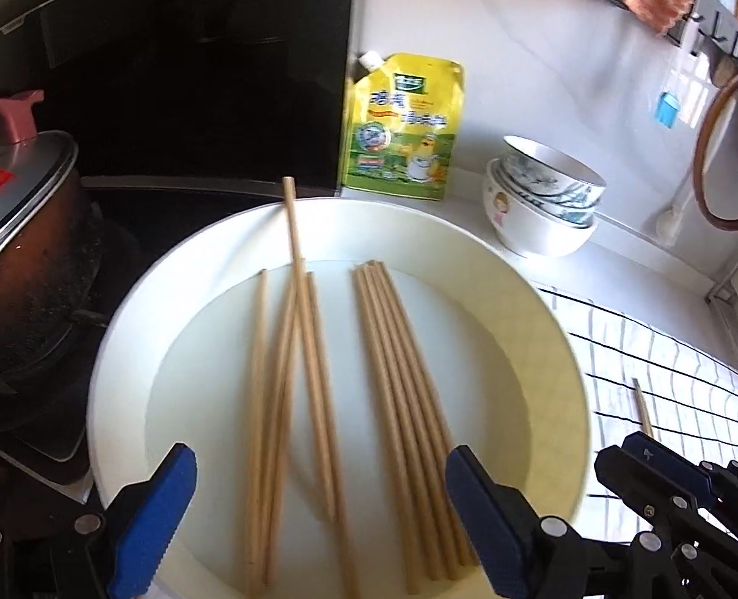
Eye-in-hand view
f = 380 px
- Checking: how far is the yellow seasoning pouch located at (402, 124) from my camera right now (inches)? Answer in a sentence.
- Measured from the camera, the yellow seasoning pouch located at (402, 124) is 15.8 in away.
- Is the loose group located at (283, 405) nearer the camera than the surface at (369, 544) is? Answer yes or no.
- No.
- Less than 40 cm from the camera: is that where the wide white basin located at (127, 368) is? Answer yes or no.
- Yes.
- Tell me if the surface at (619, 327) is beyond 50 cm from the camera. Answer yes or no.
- No.
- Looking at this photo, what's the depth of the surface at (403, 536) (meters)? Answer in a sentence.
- Seen from the camera, the surface at (403, 536) lies at a depth of 0.178 m.
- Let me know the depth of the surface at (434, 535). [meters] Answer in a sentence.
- The surface at (434, 535) lies at roughly 0.179 m from the camera.
